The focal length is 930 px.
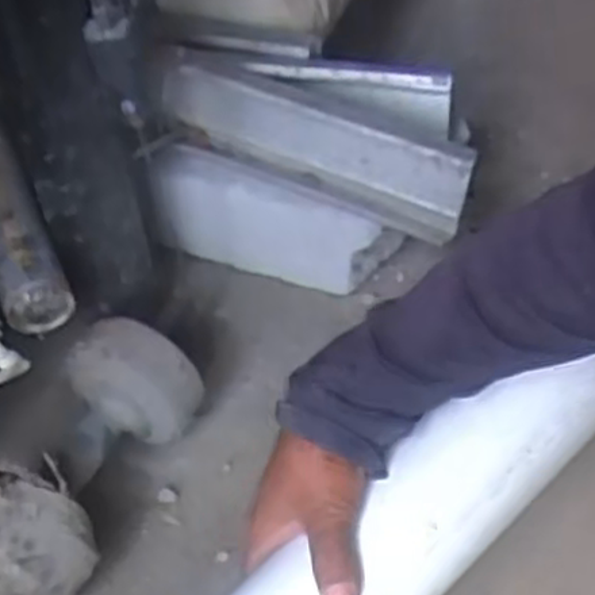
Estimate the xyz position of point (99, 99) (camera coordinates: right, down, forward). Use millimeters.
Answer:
(-145, -143, 714)

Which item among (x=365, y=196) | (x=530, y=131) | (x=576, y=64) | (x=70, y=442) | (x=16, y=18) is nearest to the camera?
(x=16, y=18)

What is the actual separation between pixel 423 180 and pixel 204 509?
0.33 metres

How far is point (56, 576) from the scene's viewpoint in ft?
2.09

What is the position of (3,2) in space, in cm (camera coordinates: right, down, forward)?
(-18.6, -18.4, 62.5)

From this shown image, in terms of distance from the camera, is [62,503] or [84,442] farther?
[84,442]

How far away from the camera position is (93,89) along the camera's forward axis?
0.70 meters

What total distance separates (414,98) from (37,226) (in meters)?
0.34

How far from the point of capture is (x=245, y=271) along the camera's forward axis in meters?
0.92

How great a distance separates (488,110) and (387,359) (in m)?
0.64

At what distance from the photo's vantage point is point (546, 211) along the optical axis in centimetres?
44.9

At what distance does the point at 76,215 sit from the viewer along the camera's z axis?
75.3 cm

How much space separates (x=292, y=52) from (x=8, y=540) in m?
0.49

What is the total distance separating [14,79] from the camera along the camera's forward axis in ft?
2.17

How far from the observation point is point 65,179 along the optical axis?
0.72m

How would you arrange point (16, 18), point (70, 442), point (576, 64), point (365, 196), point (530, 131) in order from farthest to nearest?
point (576, 64) > point (530, 131) > point (365, 196) > point (70, 442) > point (16, 18)

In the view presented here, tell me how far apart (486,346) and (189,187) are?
1.509 feet

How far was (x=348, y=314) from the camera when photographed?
35.10 inches

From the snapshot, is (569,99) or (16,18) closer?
(16,18)

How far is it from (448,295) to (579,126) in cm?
64.9

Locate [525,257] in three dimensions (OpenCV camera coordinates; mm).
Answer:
(109, -18, 452)

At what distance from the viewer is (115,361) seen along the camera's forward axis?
0.73m
